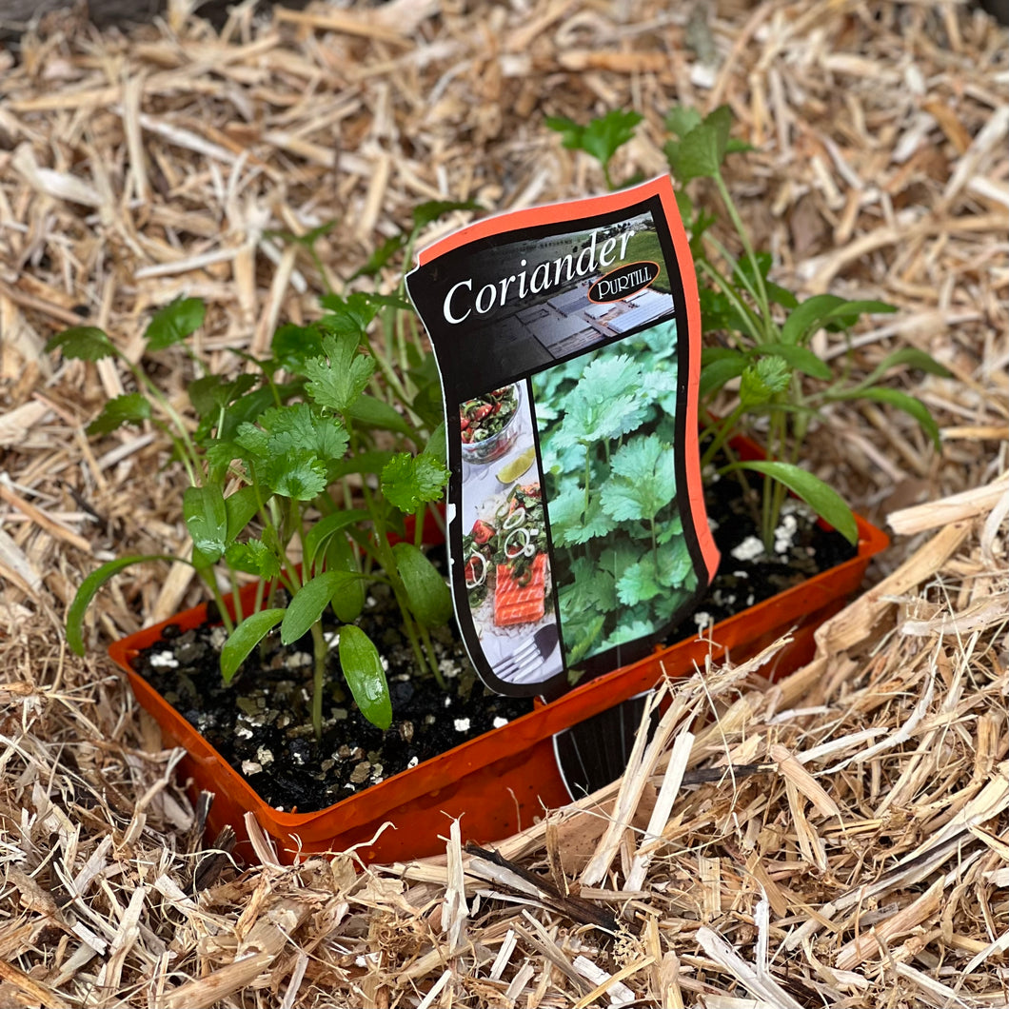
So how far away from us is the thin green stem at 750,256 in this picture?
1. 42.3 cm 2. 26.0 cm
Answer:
1.
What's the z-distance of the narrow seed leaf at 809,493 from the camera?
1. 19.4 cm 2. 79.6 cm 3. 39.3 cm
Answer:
3.
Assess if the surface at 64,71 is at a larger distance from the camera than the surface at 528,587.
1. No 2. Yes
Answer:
2.
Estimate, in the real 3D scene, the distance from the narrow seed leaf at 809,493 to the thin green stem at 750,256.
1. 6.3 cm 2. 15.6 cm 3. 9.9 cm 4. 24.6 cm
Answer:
1.
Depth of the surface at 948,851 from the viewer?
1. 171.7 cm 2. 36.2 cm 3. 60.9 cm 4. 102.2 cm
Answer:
2.
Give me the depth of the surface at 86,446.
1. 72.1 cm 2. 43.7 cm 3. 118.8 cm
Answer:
2.
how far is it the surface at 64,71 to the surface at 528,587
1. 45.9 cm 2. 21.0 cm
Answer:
2.
